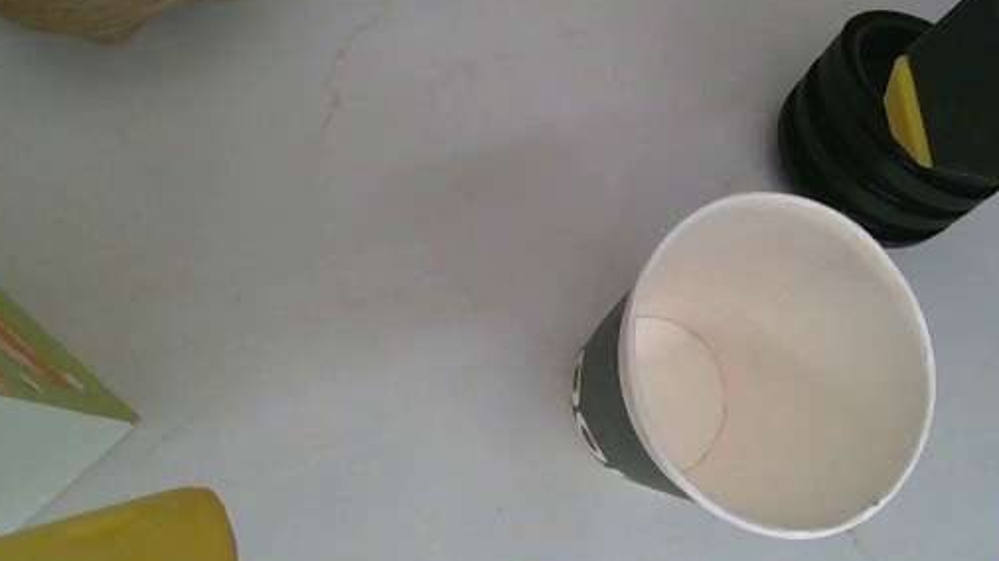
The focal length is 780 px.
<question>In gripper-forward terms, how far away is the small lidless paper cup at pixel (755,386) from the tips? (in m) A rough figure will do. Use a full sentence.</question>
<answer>The gripper's remaining advance to be level with the small lidless paper cup at pixel (755,386) is 0.16 m.</answer>
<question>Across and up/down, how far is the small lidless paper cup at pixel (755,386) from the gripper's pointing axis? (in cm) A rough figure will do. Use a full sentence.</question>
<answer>In the tool frame, pointing the fingers straight at the small lidless paper cup at pixel (755,386) calls for a shift of 5 cm to the right and 10 cm down.</answer>
